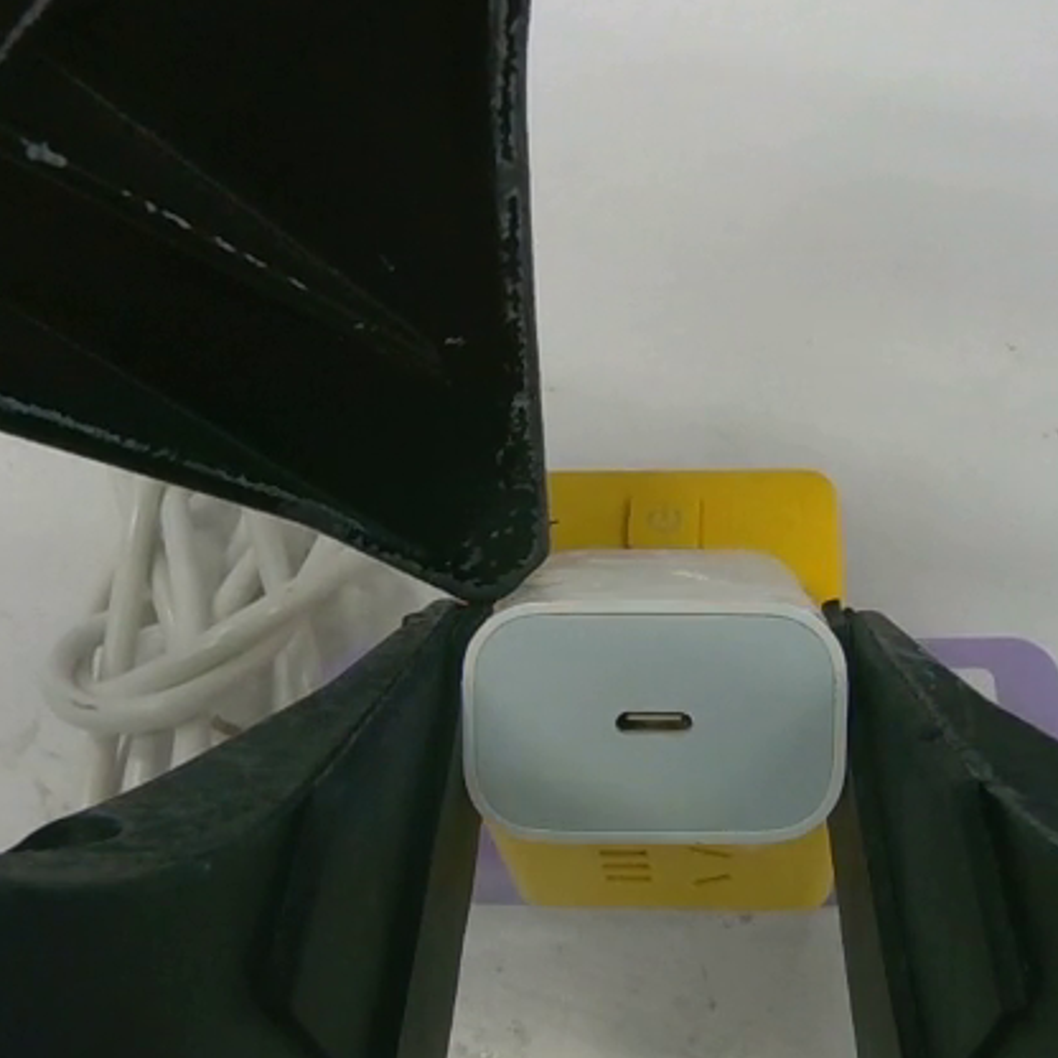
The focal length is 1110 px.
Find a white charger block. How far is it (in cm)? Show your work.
Position in the image: (657, 670)
Endpoints: (464, 696), (845, 696)
Size in the image = 845 − 464 = 381 px
True size ≈ 4.2 cm
Depth = focal length × true size / size in the image = 1110 × 4.2 / 381 = 12.2 cm
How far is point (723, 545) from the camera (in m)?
0.18
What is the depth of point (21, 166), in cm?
9.1
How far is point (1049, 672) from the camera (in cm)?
25.0
